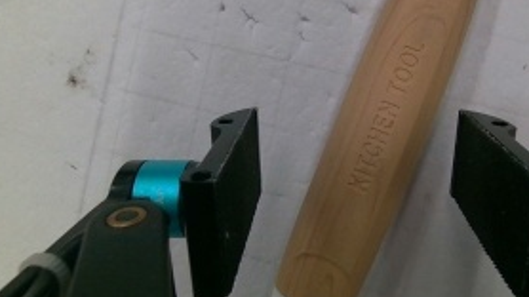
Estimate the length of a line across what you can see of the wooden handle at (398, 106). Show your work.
Actual size ~ 2.3 cm
Endpoints: (350, 87), (433, 120)
Size in the image = sqrt((433 - 350)**2 + (120 - 87)**2) = 89 px
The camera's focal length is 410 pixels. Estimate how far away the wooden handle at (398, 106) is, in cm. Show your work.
Distance from the camera = focal length * actual size / size in the image = 410 * 2.3 / 89 = 10.6 cm
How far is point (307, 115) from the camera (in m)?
0.12
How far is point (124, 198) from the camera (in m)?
0.07
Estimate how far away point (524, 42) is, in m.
0.12
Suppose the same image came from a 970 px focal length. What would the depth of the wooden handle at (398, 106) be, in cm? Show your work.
Distance from the camera = focal length * actual size / size in the image = 970 * 2.3 / 89 = 25.1 cm
